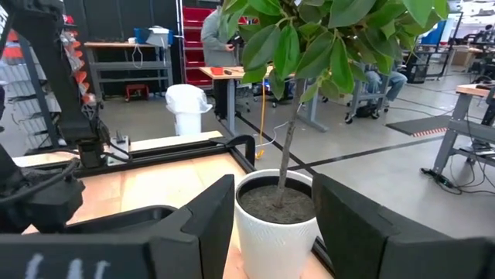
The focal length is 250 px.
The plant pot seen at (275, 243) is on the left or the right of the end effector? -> right
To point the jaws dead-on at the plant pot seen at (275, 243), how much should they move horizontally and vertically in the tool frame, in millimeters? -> right by 22 / down by 166
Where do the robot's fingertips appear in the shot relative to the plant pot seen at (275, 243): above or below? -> above
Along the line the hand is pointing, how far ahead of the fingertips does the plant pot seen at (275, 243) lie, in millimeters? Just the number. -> 143
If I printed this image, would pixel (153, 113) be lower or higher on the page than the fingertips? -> higher
